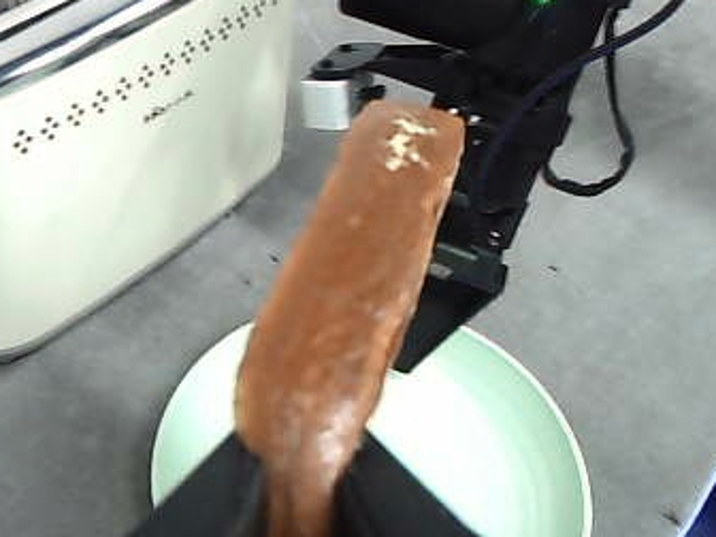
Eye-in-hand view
**please estimate depth for the bread near <337, 310>
Options: 5 in | 10 in**
5 in

**Does the spot at <152, 263> appear deeper in the image than the spot at <714, 52>?
Options: Yes | No**
No

**How far off is the plate near <516, 440> from whoever took this picture?
Options: 19 in | 12 in | 31 in | 50 in**
19 in

**Camera-to-spot at <702, 450> range?
Options: 53 in | 20 in | 87 in | 32 in**
20 in

**Check whether the spot at <229, 356> lies at a greater depth than the spot at <28, 88>.
Options: No | Yes**
Yes

**In three-dimensional space, how far apart are the bread near <337, 310> and the plate near <516, 440>?
Options: 3 in | 5 in | 9 in | 15 in**
15 in

